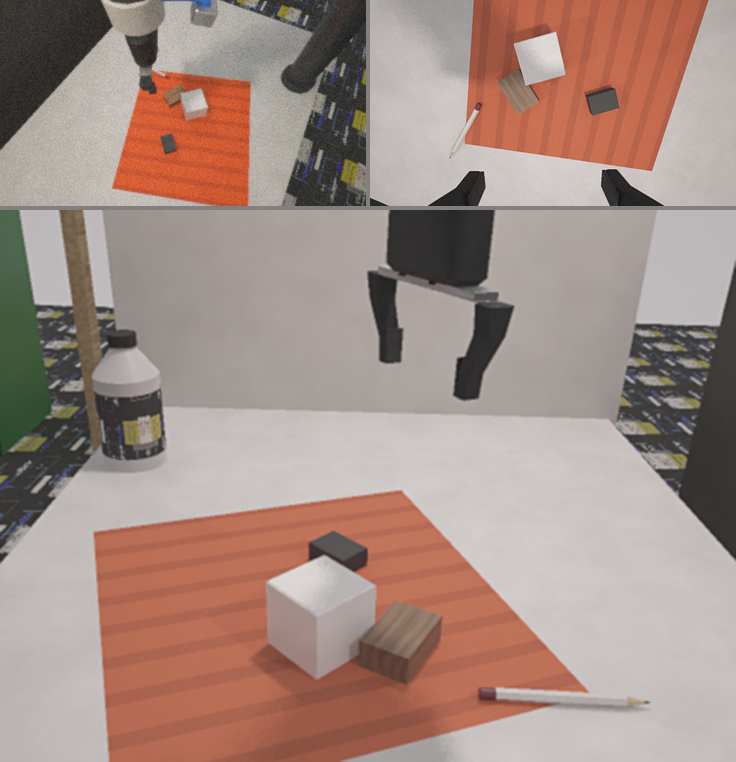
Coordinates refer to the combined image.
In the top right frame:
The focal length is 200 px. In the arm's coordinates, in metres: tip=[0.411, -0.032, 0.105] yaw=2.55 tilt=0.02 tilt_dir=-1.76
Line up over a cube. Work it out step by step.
Cube: at (540, 58)
Spot straight below the gripper: (543, 109)
Error right in the image ≈ -0.002 m
Error up in the image ≈ 0.080 m
Image right, in the arm's axes = (cos(yaw), sin(yaw)) = (cos(2.55), sin(2.55)) = (-0.830, 0.558)
Image up, in the arm's axes = (-sin(yaw), cos(yaw)) = (-0.558, -0.830)
Move = error right × image right + error up × image up = -0.002 × (-0.830, 0.558) + 0.080 × (-0.558, -0.830) = (-0.043, -0.068) m
New position = tip + move = (0.411, -0.032) + (-0.043, -0.068) = (0.368, -0.100) m
Length of the move = √((-0.043)² + (-0.068)²) = 0.080 m
Lined up already (within 0.02 m)? 0.080 ≥ 0.02, so no
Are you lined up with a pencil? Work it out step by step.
Pencil: at (466, 129)
Spot straight below the gripper: (543, 109)
Error right in the image ≈ -0.128 m
Error up in the image ≈ -0.030 m
Image right, in the arm's axes = (cos(yaw), sin(yaw)) = (cos(2.55), sin(2.55)) = (-0.830, 0.558)
Image up, in the arm's axes = (-sin(yaw), cos(yaw)) = (-0.558, -0.830)
Move = error right × image right + error up × image up = -0.128 × (-0.830, 0.558) + (-0.030) × (-0.558, -0.830) = (0.123, -0.047) m
New position = tip + move = (0.411, -0.032) + (0.123, -0.047) = (0.534, -0.079) m
Length of the move = √(0.123² + (-0.047)²) = 0.132 m
Lined up (within 0.02 m)? 0.132 ≥ 0.02, so no
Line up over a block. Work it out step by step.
Block: at (518, 92)
Spot straight below the gripper: (543, 109)
Error right in the image ≈ -0.037 m
Error up in the image ≈ 0.033 m
Image right, in the arm's axes = (cos(yaw), sin(yaw)) = (cos(2.55), sin(2.55)) = (-0.830, 0.558)
Image up, in the arm's axes = (-sin(yaw), cos(yaw)) = (-0.558, -0.830)
Move = error right × image right + error up × image up = -0.037 × (-0.830, 0.558) + 0.033 × (-0.558, -0.830) = (0.012, -0.048) m
New position = tip + move = (0.411, -0.032) + (0.012, -0.048) = (0.423, -0.080) m
Length of the move = √(0.012² + (-0.048)²) = 0.049 m
Lined up already (within 0.02 m)? 0.049 ≥ 0.02, so no
